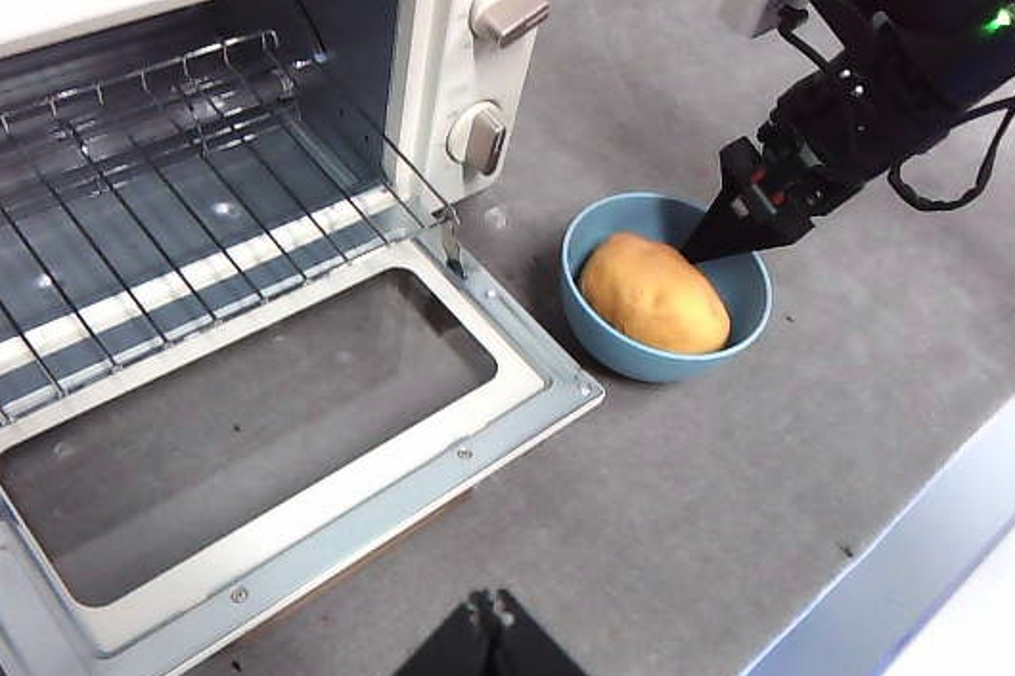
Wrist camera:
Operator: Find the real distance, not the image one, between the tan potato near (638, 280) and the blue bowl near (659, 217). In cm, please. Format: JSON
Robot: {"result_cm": 6.7}
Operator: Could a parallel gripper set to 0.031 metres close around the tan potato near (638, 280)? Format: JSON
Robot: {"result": false}
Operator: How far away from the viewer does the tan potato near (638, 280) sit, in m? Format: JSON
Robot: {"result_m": 0.474}
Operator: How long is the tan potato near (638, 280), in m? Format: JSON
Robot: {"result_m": 0.088}
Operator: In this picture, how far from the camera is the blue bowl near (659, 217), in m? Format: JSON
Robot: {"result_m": 0.519}
